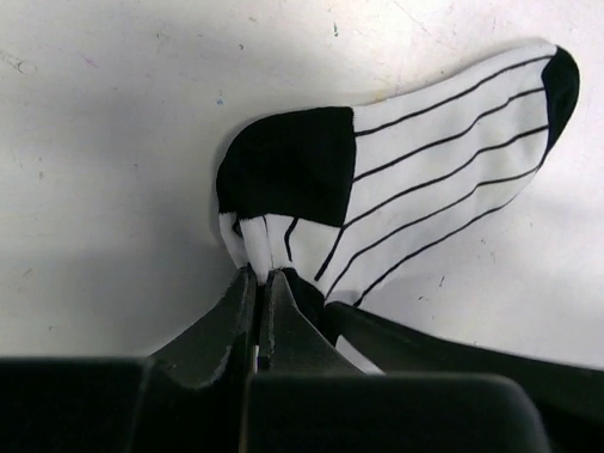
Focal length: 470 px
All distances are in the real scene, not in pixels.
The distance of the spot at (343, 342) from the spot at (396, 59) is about 4.7 inches.
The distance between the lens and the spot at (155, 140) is 5.2 inches.
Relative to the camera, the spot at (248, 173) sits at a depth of 5.9 inches.
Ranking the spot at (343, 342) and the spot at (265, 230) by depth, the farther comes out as the spot at (343, 342).
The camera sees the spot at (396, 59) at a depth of 6.8 inches.
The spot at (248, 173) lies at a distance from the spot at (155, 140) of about 1.2 inches.
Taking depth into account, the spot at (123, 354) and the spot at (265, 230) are 2.5 inches apart.
